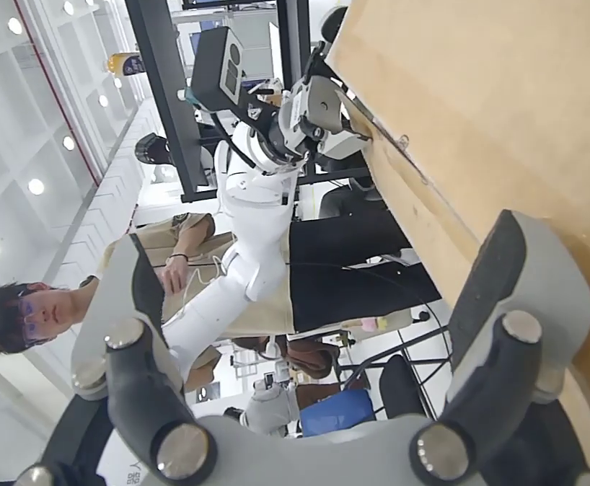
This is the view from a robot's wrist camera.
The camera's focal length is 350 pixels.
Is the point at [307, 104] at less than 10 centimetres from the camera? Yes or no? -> No.
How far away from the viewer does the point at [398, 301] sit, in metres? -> Approx. 0.804 metres.
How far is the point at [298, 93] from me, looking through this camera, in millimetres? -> Approx. 329 millimetres.
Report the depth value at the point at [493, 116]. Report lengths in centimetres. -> Approx. 12.0 centimetres.
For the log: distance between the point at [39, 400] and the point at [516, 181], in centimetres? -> Approx. 507.1 centimetres.
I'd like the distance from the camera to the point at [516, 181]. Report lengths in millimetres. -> Approx. 107 millimetres.
